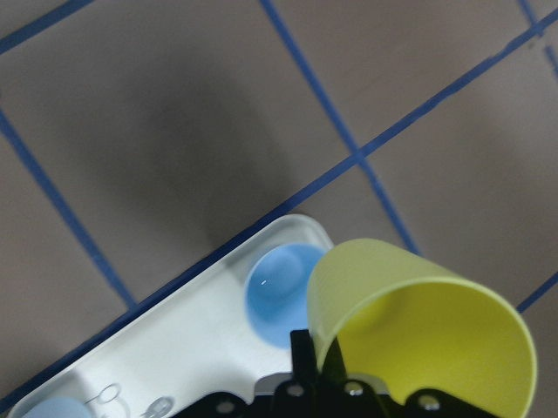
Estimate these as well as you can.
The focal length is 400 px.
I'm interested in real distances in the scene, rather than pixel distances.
**Question:** Judging from the image, how far is the spot at pixel (265, 22) from the spot at pixel (201, 50)?
**Answer:** 6.4 centimetres

**Question:** Guess how far the spot at pixel (265, 22) is from the lens.
**Answer:** 36.5 centimetres

**Question:** Need depth of the spot at pixel (511, 247) from the camera.
**Answer:** 42.9 centimetres

